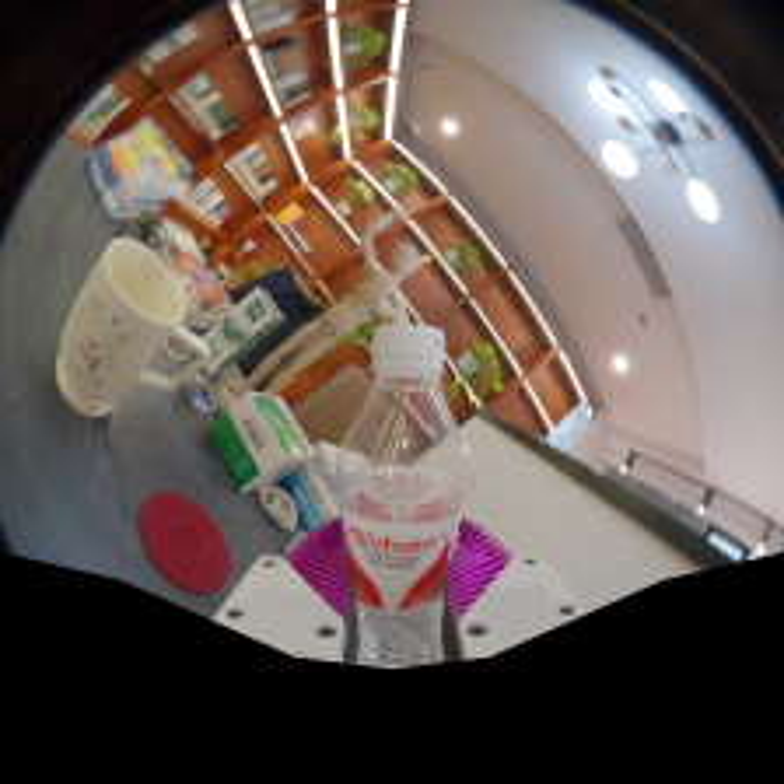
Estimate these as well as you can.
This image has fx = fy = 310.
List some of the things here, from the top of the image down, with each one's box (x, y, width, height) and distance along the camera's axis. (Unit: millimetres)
1. wooden bookshelf: [94, 0, 487, 434], 2226 mm
2. green potted plant: [378, 161, 42, 35], 2012 mm
3. green potted plant: [336, 178, 38, 39], 2060 mm
4. wooden mannequin: [217, 210, 213, 200], 361 mm
5. book: [284, 224, 28, 32], 2198 mm
6. green potted plant: [444, 238, 36, 35], 2148 mm
7. green potted plant: [245, 259, 25, 21], 2192 mm
8. green white box: [203, 287, 81, 87], 363 mm
9. green potted plant: [448, 343, 56, 56], 2169 mm
10. green white box: [210, 392, 105, 102], 285 mm
11. red round coaster: [140, 490, 91, 105], 169 mm

